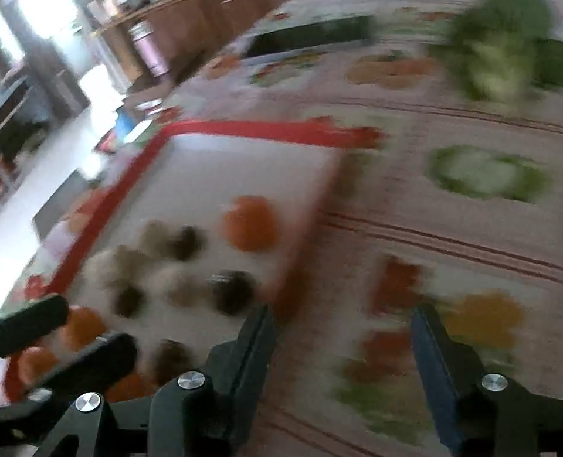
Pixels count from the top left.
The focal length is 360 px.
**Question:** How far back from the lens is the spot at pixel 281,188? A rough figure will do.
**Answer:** 0.26 metres

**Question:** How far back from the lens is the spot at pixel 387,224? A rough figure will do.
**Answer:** 0.21 metres

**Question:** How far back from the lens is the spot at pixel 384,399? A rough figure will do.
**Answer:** 0.15 metres

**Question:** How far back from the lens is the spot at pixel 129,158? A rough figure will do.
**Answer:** 0.36 metres

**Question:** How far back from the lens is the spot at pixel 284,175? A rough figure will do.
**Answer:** 0.26 metres

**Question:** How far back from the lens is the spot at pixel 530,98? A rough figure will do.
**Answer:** 0.22 metres

